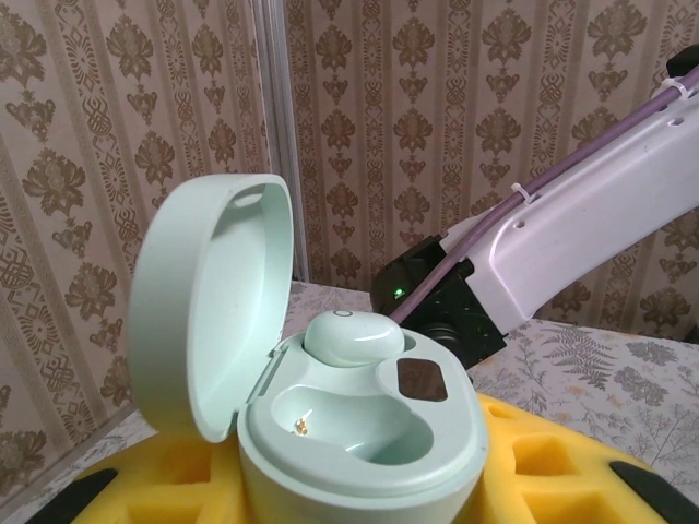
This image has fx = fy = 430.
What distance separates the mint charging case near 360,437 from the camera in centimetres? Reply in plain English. Its depth is about 6.7 centimetres.
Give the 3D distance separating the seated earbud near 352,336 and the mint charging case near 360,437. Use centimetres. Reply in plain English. Roughly 2.0 centimetres in a straight line.
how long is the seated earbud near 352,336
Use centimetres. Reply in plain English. I'd put the seated earbud near 352,336 at 2.0 centimetres.
